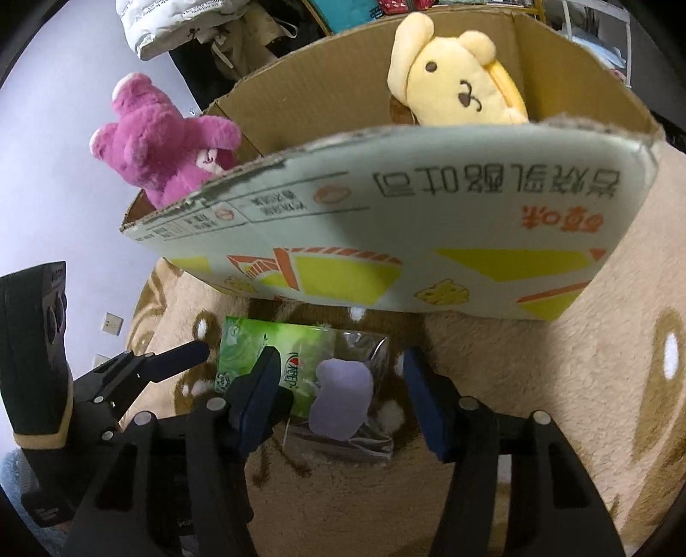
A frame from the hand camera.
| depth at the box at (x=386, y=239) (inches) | 3.0 |
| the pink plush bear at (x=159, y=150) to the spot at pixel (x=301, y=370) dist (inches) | 5.6 |
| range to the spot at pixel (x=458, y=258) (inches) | 3.0 |
